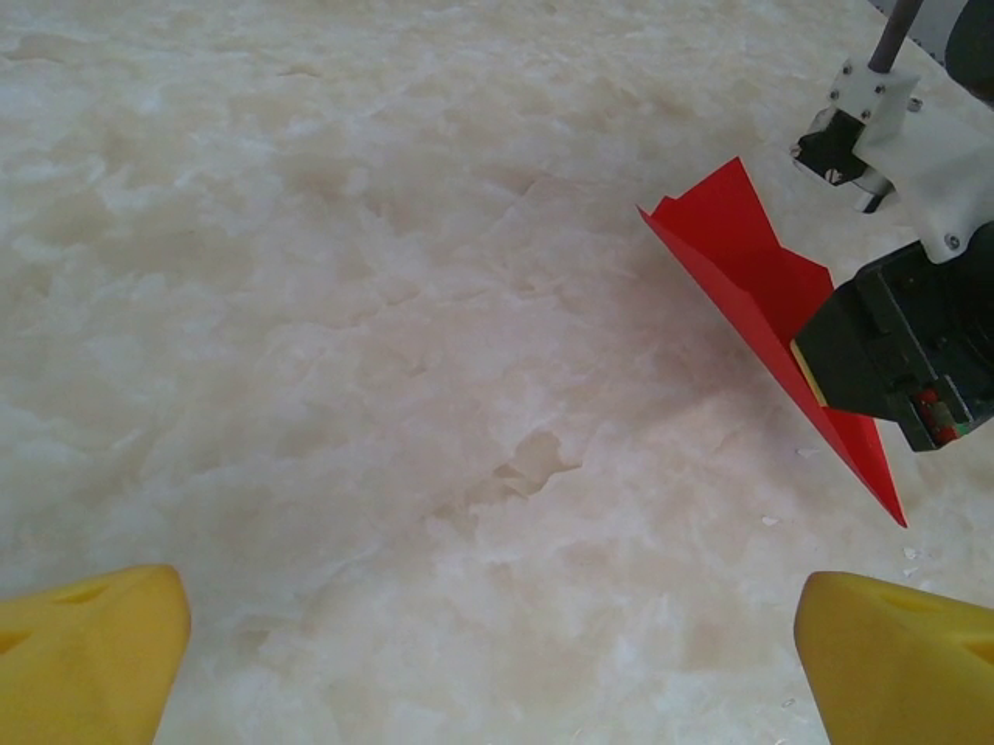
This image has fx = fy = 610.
> How much distance separates the camera from the white bracket at [909, 132] in millimetres? No need to be exact. Answer in JSON.
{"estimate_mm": 223}
> How do I reposition the tool tip sideways and up or down so it's aimed at the white bracket at [909, 132] in millimetres? No need to be exact. Answer in JSON. Count right and down as positive.
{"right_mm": 154, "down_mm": -55}
> Do I correct left or right to get aligned with the black block at [893, 348]? Answer in JSON.
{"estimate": "right"}
> With 300 mm more along my pointing direction, would I still be short of the black block at [893, 348]? Answer in JSON.
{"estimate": false}
